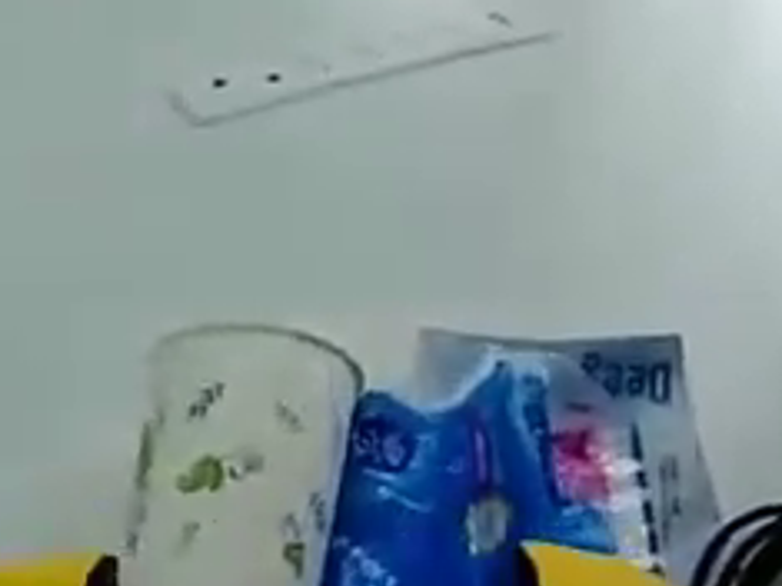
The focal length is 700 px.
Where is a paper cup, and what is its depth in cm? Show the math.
Position in the image: (251, 401)
Edges: (140, 456), (335, 497)
Size in pixels = √((335 − 140)² + (497 − 456)²) = 199 px
True size ≈ 5.3 cm
Depth = focal length × true size ÷ size in pixels = 700 × 5.3 ÷ 199 = 18.6 cm
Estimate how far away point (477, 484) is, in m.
0.200
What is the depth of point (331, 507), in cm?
18.1
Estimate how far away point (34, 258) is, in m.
0.312
